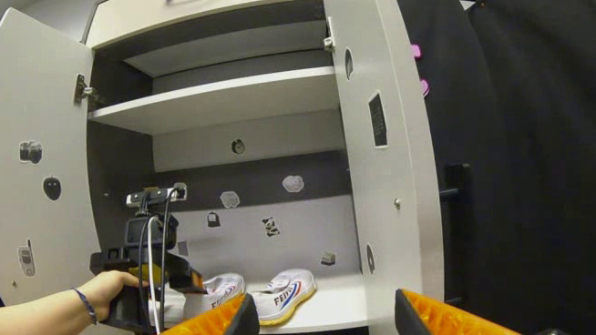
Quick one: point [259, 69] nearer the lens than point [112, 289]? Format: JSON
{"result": false}
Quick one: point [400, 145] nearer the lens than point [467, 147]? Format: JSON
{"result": true}
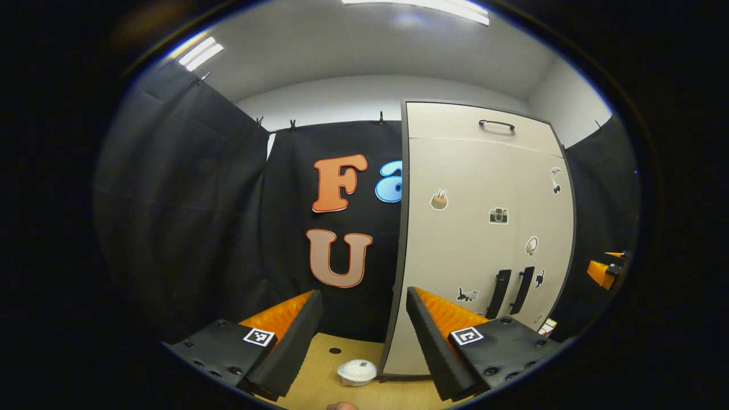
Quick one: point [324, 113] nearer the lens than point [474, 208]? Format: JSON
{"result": false}
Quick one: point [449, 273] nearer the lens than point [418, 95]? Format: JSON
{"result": true}
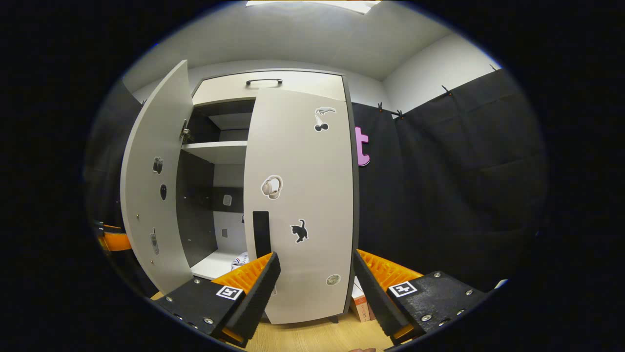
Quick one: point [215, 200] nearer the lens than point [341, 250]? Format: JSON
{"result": false}
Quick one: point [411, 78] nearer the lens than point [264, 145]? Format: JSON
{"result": false}
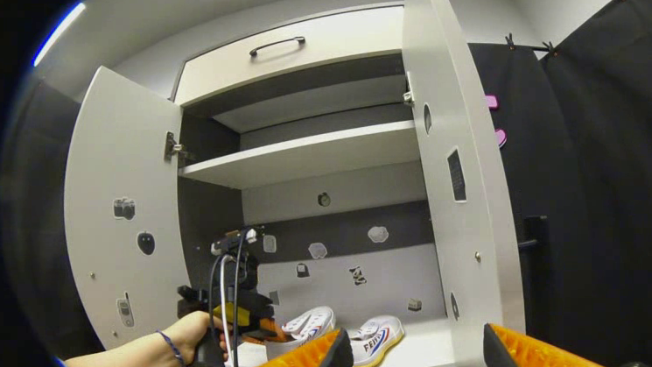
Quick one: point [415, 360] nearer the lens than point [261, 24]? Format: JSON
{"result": true}
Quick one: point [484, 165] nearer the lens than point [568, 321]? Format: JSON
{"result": true}
